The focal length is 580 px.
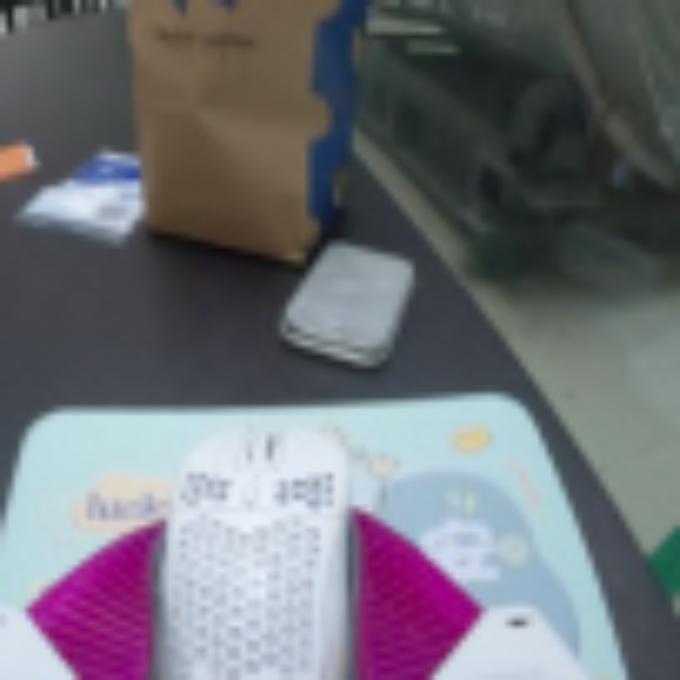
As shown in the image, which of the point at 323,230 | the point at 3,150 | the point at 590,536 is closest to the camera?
the point at 590,536

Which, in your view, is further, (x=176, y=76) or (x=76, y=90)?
(x=76, y=90)

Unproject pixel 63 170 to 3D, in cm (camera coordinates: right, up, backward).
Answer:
(-25.4, 15.9, -48.4)

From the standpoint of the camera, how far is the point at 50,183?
462 millimetres

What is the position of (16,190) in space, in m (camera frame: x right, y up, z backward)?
(-0.284, 0.133, -0.450)

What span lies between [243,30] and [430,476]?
0.255m

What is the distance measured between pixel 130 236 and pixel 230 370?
0.159 m

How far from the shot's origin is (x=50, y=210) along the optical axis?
0.419 m

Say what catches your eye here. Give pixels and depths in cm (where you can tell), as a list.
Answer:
- paper bag [236,30]: 28.8 cm
- pale mousepad [343,470]
- white perforated mouse [250,596]

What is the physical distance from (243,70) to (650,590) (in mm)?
350

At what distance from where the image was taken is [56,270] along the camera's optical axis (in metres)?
0.369

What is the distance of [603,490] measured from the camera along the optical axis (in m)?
0.275

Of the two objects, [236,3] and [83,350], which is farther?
[83,350]

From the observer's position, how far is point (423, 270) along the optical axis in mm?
406

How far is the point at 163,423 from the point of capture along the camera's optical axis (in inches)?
11.13

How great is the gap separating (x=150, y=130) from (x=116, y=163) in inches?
6.82

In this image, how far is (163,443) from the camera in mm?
273

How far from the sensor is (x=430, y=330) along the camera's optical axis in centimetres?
35.8
